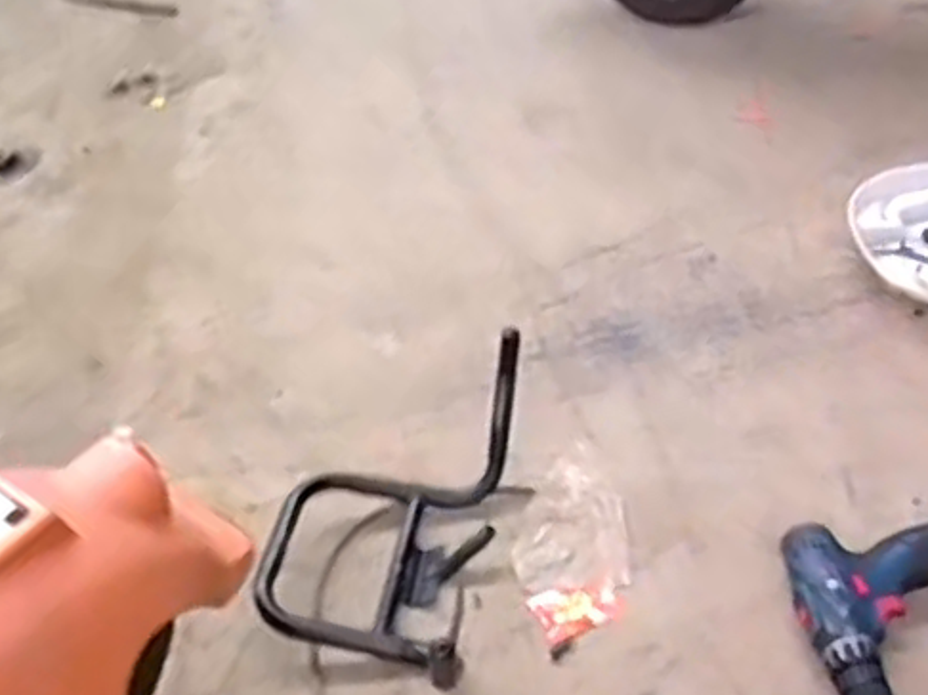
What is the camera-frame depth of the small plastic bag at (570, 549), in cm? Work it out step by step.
Edges: (571, 446), (570, 645)
True span across the line of sight ≈ 18.5 cm
Span in pixels = √((571 − 570)² + (645 − 446)²) = 199 px
Focal length ≈ 1070 px
Depth = focal length × true span ÷ span in pixels = 1070 × 18.5 ÷ 199 = 99.5 cm
